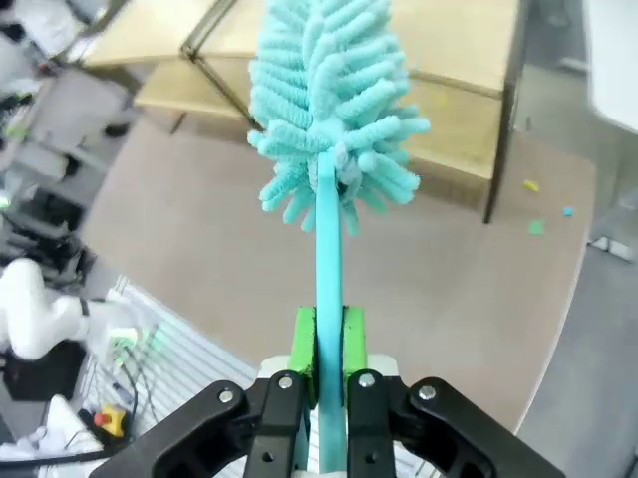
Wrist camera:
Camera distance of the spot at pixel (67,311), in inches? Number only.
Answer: 29.0
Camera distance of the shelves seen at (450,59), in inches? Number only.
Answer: 11.6
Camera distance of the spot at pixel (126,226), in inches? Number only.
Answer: 34.1
